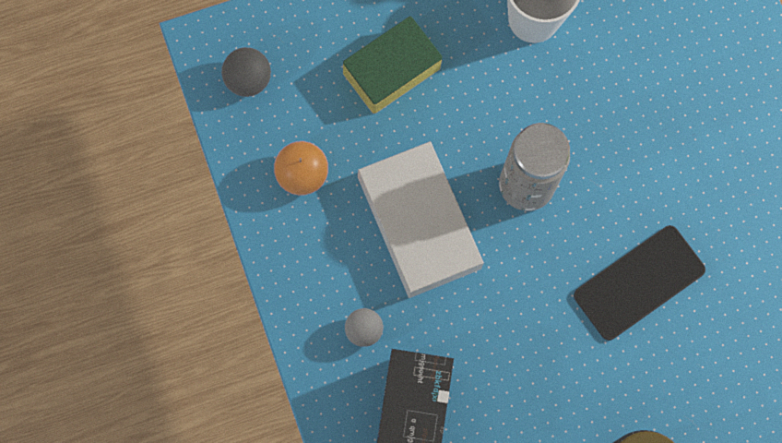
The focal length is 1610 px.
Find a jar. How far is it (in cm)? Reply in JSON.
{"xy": [534, 166], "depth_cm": 171.4}
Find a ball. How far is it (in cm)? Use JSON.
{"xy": [246, 72], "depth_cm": 182.6}
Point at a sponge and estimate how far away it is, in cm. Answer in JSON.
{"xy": [392, 65], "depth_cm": 184.9}
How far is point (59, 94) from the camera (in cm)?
284.7
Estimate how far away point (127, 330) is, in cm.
275.0
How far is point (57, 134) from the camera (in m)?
2.829
